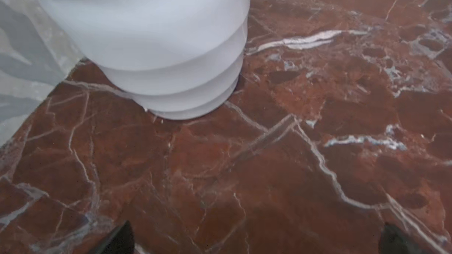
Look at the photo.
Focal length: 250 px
You're looking through the wrist camera. How would you move to aim straight at the white ribbed plastic flowerpot at column 163, row 38, in centimetres? Answer in a sentence.
You point straight at the white ribbed plastic flowerpot at column 163, row 38 after moving 4.3 centimetres to the left and 5.7 centimetres up.
From the fingertips, how far forward (along the gripper axis) is the white ribbed plastic flowerpot at column 163, row 38, in centimetres? Answer in a sentence.
Counting only the direction the gripper points, the white ribbed plastic flowerpot at column 163, row 38 is ahead of the jaw tips by 6.3 centimetres.
